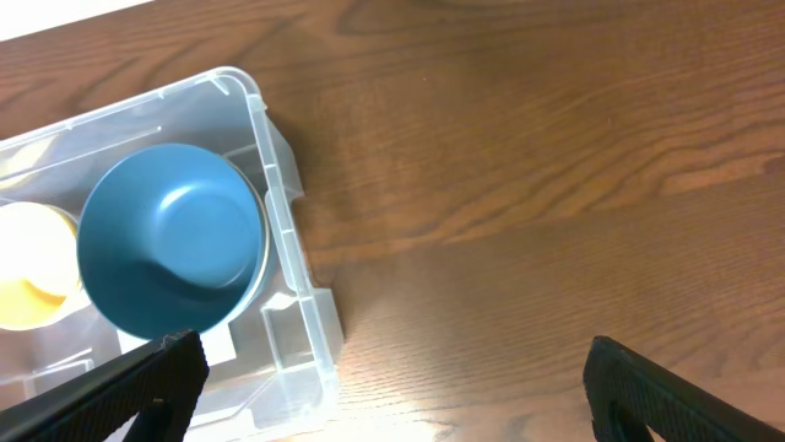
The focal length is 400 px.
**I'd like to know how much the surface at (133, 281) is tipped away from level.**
70°

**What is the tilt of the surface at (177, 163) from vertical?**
21°

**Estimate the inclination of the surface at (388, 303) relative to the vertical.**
90°

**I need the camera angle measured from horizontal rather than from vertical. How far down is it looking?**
84°

